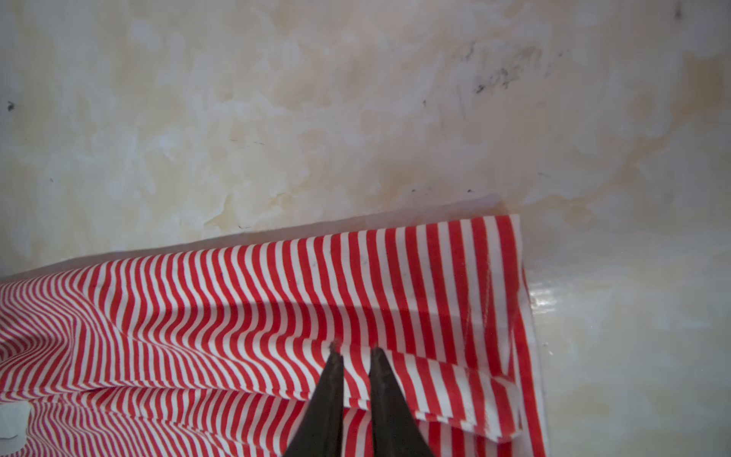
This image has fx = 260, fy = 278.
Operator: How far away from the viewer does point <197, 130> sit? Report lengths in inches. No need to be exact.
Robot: 6 inches.
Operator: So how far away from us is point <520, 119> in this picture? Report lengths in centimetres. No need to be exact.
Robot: 11 centimetres.
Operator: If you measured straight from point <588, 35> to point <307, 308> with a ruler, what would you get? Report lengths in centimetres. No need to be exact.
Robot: 16 centimetres.
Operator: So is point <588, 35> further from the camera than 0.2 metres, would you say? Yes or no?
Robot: No.
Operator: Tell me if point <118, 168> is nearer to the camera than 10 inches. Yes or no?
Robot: Yes.
